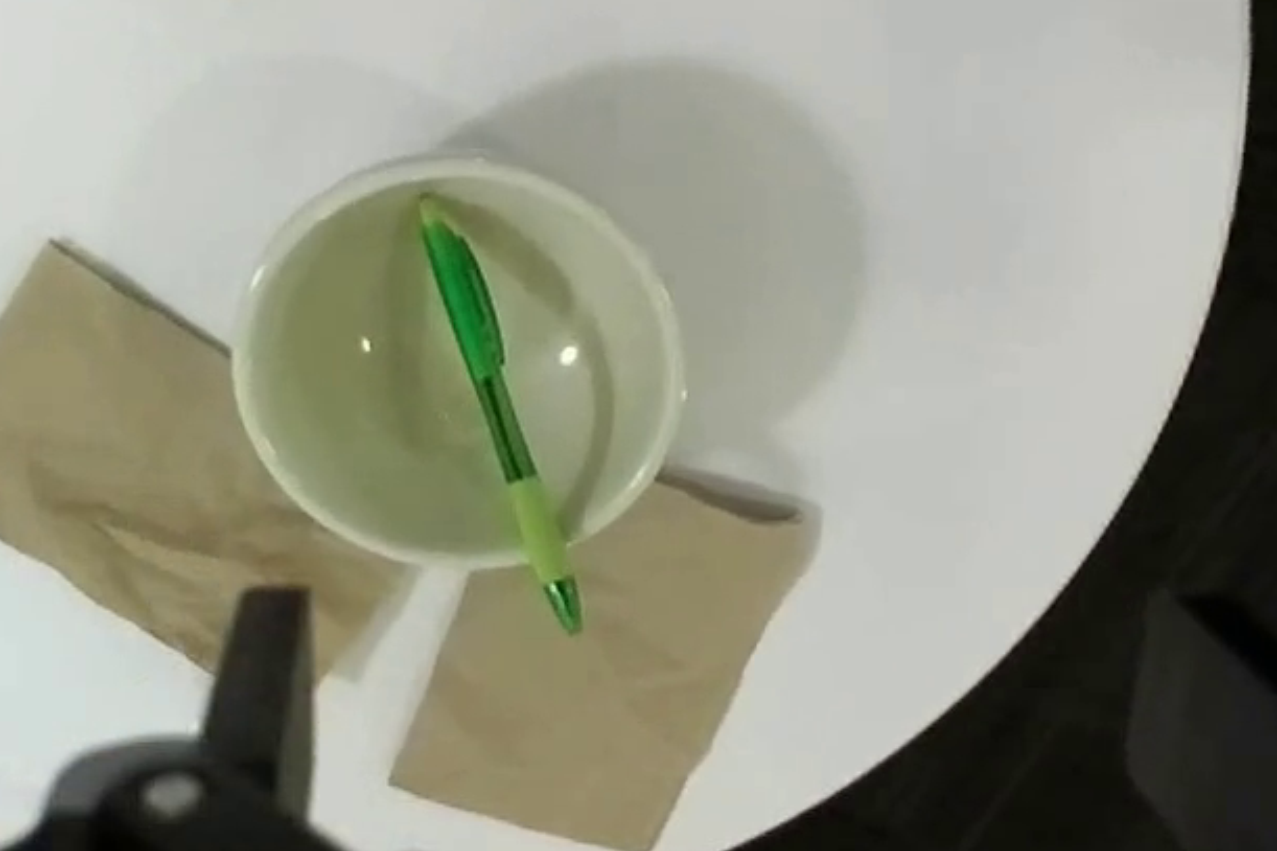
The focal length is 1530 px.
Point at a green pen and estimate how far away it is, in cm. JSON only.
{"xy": [452, 258], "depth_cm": 47.3}
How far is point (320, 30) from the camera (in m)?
0.46
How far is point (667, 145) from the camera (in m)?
0.47
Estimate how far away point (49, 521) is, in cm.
53.2
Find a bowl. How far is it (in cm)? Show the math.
Position in the image: (350, 373)
Endpoints: (248, 294), (674, 436)
Span in pixels = √((674 − 248)² + (436 − 294)²) = 449 px
True span ≈ 13.2 cm
Depth = focal length × true span ÷ span in pixels = 1530 × 13.2 ÷ 449 = 45.0 cm
